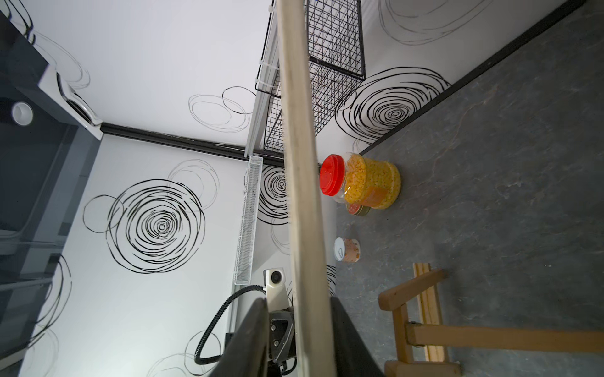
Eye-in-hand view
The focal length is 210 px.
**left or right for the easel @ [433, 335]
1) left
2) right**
2

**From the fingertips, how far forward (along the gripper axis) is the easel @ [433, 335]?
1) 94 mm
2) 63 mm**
1

